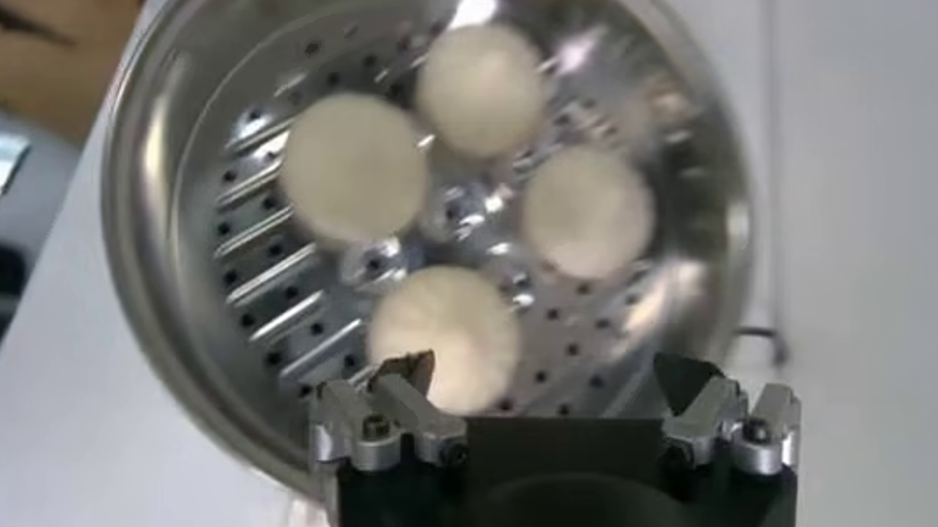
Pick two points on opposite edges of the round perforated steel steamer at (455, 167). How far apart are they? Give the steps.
Actual size ~ 29.5 cm
Endpoints: (107, 247), (723, 106)
Size in the image = sqrt((723 - 107)**2 + (247 - 106)**2) = 632 px
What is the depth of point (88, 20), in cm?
118.3
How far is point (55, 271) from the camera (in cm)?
39.2
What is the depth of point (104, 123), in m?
0.427
